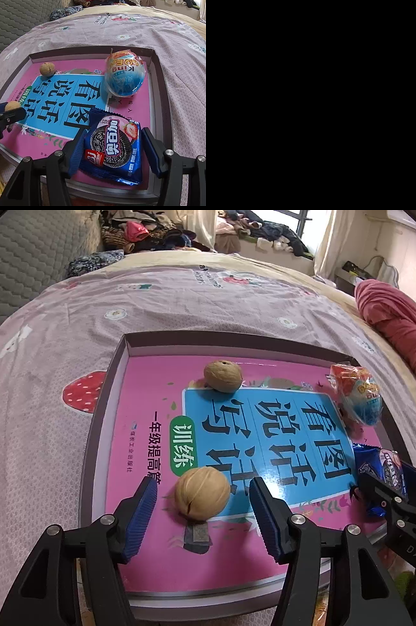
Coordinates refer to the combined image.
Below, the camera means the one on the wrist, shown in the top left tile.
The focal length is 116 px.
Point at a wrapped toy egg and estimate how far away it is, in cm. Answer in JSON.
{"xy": [125, 74], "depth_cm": 12.9}
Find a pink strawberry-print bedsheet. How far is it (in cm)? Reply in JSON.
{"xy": [200, 82], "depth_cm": 17.9}
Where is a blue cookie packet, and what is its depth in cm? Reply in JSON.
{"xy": [114, 147], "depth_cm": 9.3}
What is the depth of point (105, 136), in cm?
10.1
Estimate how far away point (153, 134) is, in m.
0.126
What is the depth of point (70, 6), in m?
0.993
